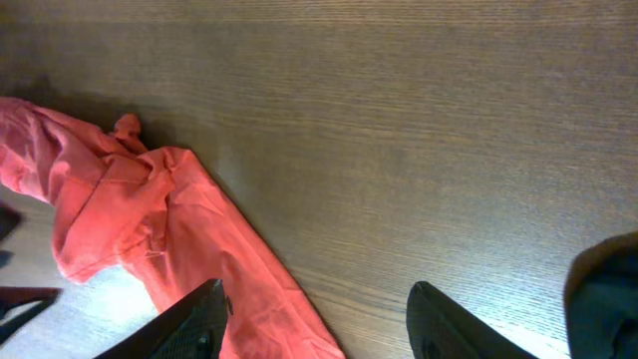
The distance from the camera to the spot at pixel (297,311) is 0.339 m.
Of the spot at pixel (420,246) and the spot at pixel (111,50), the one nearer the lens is the spot at pixel (420,246).
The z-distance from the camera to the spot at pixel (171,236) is 0.349 m.
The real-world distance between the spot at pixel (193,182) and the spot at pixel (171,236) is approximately 0.064 m.
